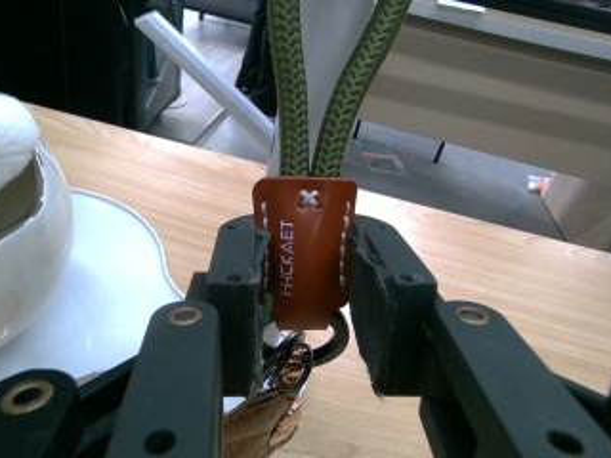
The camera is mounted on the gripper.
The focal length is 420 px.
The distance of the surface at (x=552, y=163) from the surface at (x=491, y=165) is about 30.1 inches.
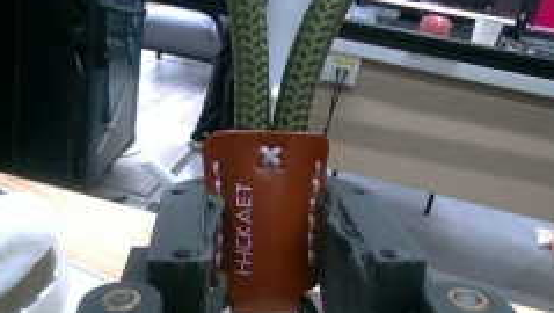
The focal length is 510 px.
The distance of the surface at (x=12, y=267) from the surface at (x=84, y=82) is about 53.7 inches.
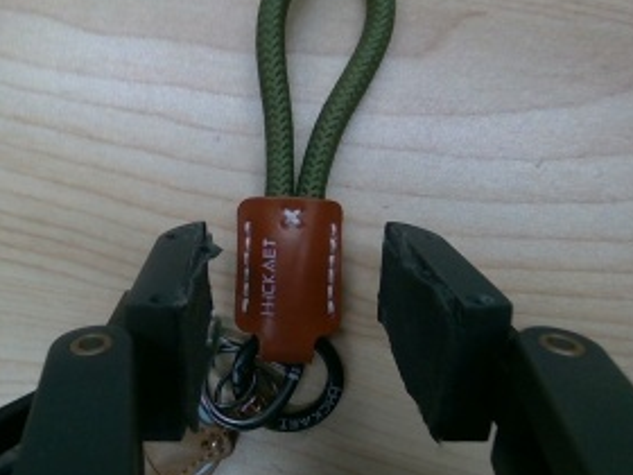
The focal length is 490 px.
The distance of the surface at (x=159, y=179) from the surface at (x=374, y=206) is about 2.2 inches.
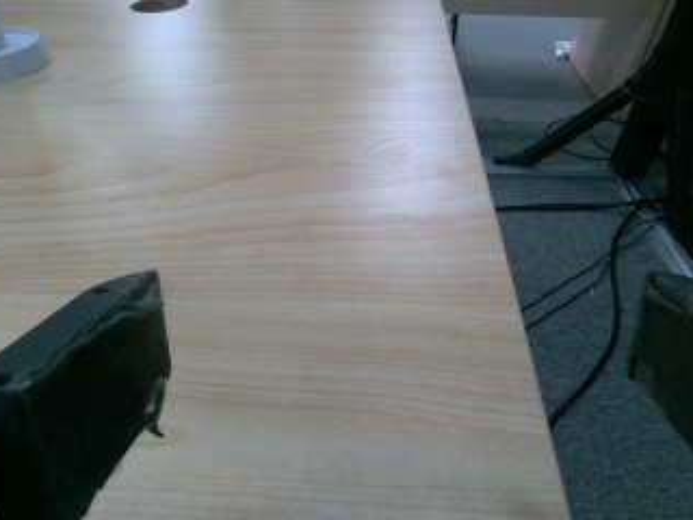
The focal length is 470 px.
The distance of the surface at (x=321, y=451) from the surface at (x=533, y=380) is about 2.6 inches.
